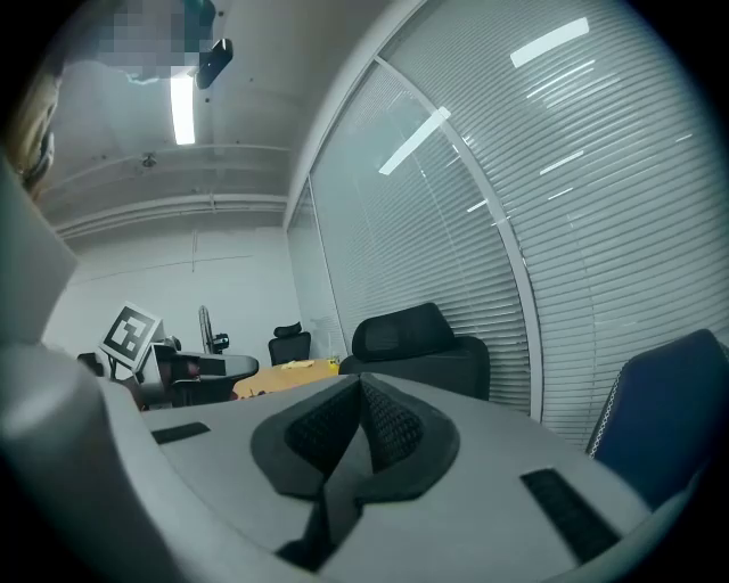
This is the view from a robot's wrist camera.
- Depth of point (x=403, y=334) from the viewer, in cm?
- 57 cm from the camera.
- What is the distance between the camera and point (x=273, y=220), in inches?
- Roughly 94 in from the viewpoint.
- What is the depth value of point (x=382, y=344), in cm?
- The camera is 59 cm from point (x=382, y=344).
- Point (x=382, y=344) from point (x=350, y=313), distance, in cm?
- Somewhere around 52 cm.
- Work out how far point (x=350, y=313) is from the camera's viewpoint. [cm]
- 109 cm or so.
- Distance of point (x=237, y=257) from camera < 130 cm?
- No.
